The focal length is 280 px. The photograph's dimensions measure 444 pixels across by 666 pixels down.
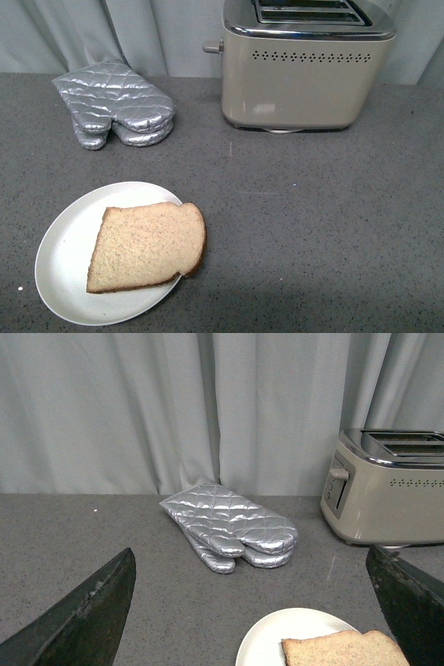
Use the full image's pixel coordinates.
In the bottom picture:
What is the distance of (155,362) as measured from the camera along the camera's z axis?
53.1 centimetres

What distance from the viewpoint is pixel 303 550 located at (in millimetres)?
525

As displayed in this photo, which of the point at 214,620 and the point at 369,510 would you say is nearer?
the point at 214,620

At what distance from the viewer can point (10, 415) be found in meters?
0.574

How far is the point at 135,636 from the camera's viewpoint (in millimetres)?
367

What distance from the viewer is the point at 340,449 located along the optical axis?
50.3cm

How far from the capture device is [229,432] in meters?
0.577

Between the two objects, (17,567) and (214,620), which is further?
(17,567)

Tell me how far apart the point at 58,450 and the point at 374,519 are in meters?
0.669

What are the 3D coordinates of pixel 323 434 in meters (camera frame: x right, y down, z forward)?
(0.222, -0.150, 0.601)

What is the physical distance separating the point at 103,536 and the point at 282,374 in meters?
0.478

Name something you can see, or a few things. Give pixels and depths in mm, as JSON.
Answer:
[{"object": "plate", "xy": [278, 641], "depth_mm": 366}]

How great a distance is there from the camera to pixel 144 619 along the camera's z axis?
389 mm

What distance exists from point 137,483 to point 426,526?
0.607 meters

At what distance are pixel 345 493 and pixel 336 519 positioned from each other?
6.3cm

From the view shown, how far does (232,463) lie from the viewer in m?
0.622

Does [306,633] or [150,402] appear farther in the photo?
[150,402]

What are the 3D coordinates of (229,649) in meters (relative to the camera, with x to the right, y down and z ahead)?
(0.010, 0.190, 0.358)
